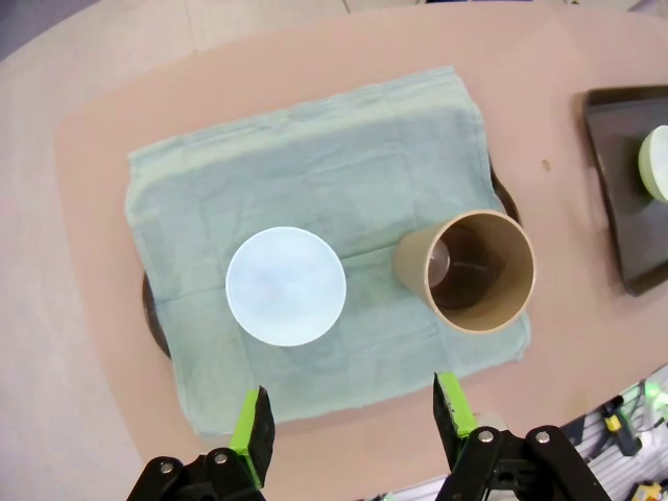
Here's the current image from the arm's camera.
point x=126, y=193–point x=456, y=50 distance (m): 0.430
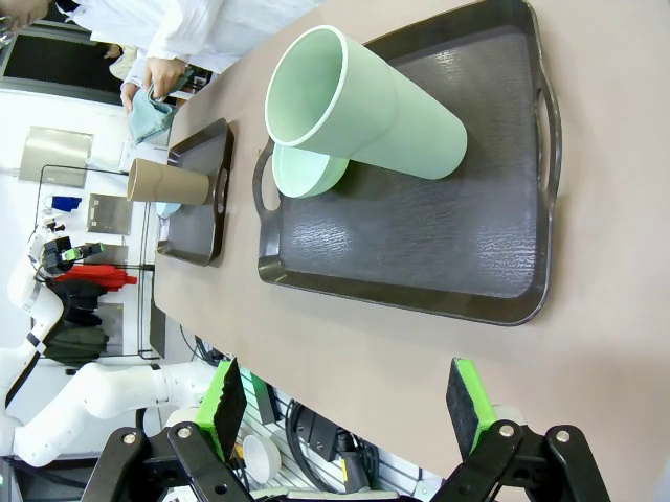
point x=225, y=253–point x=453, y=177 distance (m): 0.459
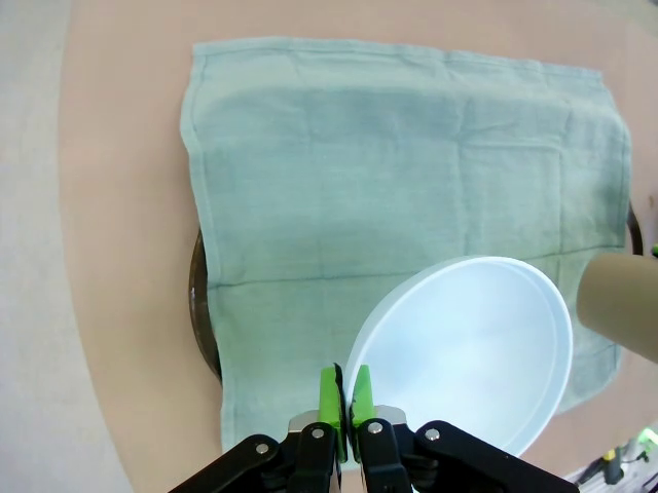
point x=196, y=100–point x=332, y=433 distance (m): 0.220
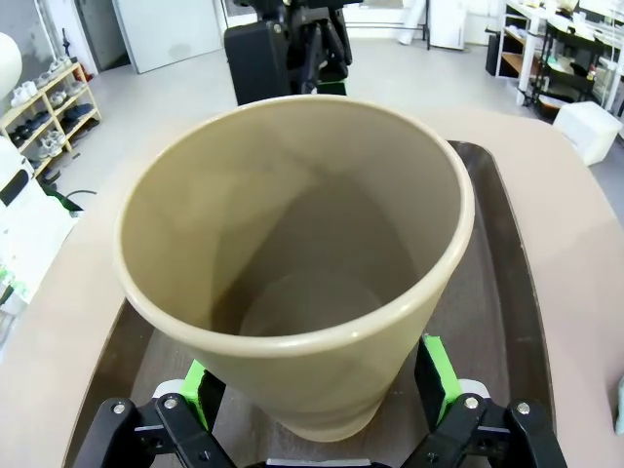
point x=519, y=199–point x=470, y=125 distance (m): 0.139
